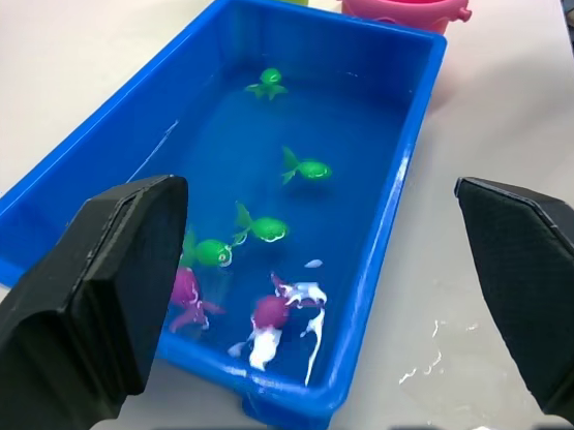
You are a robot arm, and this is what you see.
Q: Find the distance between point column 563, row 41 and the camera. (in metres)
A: Roughly 0.455m.
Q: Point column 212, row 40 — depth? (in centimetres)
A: Roughly 33.5cm.
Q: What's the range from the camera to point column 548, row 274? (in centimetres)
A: Roughly 6.6cm.
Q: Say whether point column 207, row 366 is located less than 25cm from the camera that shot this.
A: Yes.
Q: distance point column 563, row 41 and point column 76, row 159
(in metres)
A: Roughly 0.524m.
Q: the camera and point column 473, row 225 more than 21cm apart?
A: No.
